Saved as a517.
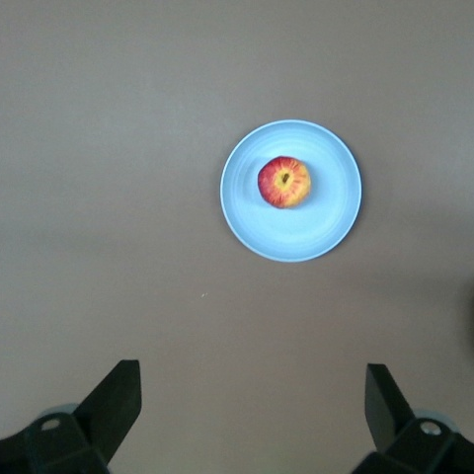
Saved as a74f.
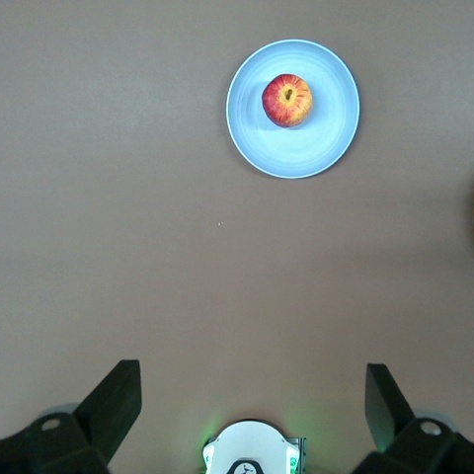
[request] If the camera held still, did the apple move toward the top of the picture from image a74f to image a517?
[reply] no
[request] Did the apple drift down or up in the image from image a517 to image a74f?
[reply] up
